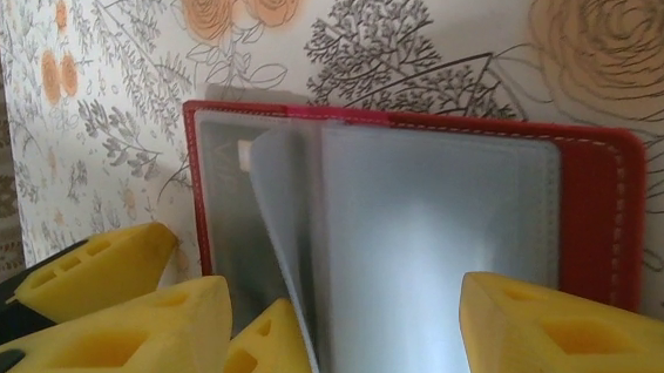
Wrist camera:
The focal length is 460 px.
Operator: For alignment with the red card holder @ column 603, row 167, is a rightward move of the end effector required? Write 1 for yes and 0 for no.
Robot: 1
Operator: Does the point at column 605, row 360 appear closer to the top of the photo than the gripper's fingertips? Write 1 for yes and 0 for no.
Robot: 0
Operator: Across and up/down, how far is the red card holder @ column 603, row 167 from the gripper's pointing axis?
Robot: 2.0 inches to the right and 1.0 inches up
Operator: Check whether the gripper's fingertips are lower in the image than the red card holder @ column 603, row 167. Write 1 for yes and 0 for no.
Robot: 1
